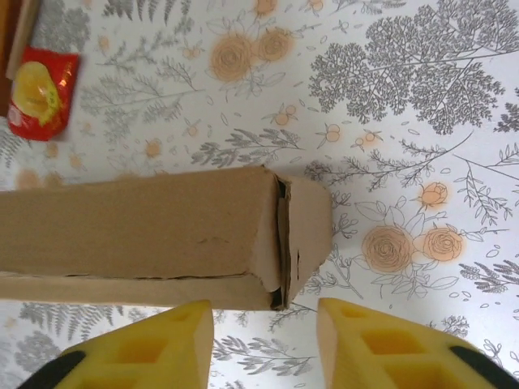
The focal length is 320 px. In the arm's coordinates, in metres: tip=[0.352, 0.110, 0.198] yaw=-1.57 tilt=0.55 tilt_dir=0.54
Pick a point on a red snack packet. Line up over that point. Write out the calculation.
Red snack packet: at (44, 83)
Spot straight below the gripper: (281, 295)
Error right in the picture ≈ -0.302 m
Error up in the picture ≈ 0.168 m
Picture right, in the arm's axes = (cos(yaw), sin(yaw)) = (cos(-1.57), sin(-1.57)) = (0.001, -1.000)
Picture up, in the arm's axes = (-sin(yaw), cos(yaw)) = (1.000, 0.001)
Move = error right × picture right + error up × picture up = -0.302 × (0.001, -1.000) + 0.168 × (1.000, 0.001) = (0.168, 0.302) m
Target = tip + move = (0.352, 0.110) + (0.168, 0.302) = (0.520, 0.412) m
Distance to move = √(0.168² + 0.302²) = 0.346 m
Already lined up (within 0.02 m)? 0.346 ≥ 0.02, so no
